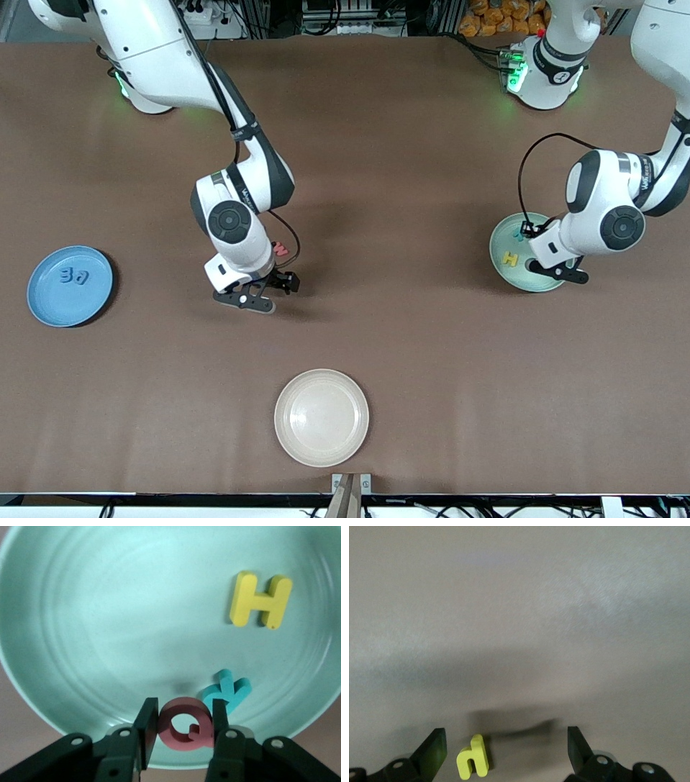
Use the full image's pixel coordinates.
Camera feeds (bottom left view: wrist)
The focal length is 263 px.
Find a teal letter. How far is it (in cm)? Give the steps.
Position in the image: (227, 690)
Opposite edges: (215, 683), (240, 703)
Span in the image = √((240 − 215)² + (703 − 683)²) = 32 px
Real span ≈ 2.3 cm
Distance from the camera = focal length × real span / span in the image = 263 × 2.3 / 32 = 18.9 cm
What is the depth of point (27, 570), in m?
0.130
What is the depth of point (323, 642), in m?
0.163
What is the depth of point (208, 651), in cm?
17.3
